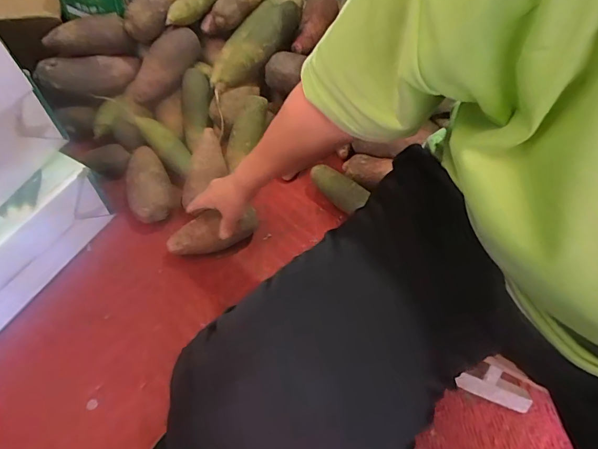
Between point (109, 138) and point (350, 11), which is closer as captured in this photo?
point (350, 11)

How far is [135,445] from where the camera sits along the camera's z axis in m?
0.565

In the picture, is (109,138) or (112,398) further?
(109,138)

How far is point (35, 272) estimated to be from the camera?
0.628 m

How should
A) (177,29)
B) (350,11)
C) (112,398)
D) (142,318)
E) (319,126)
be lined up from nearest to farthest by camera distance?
(350,11), (319,126), (112,398), (142,318), (177,29)

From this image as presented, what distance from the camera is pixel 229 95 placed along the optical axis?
0.749m

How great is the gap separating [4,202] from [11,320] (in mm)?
189

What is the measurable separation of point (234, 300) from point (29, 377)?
1.040 ft

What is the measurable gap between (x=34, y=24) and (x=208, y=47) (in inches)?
12.94

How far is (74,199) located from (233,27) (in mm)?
463

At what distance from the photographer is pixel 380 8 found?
0.791 feet

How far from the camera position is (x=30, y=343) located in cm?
61.1

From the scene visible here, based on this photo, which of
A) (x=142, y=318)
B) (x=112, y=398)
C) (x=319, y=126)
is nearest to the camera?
(x=319, y=126)

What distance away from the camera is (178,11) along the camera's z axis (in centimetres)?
72.8

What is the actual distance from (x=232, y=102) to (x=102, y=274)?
390 mm

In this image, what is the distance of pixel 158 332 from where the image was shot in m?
0.639

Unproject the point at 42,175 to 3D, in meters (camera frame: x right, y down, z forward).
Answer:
(-0.409, -0.080, 0.613)

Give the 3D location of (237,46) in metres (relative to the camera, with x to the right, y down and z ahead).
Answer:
(-0.119, -0.349, 0.733)

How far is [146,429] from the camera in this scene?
575 mm

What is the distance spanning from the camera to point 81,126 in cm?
79.7

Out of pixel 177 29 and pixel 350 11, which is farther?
pixel 177 29

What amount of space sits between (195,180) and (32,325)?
34.3 cm

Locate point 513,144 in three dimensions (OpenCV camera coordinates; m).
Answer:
(0.116, -0.043, 0.203)
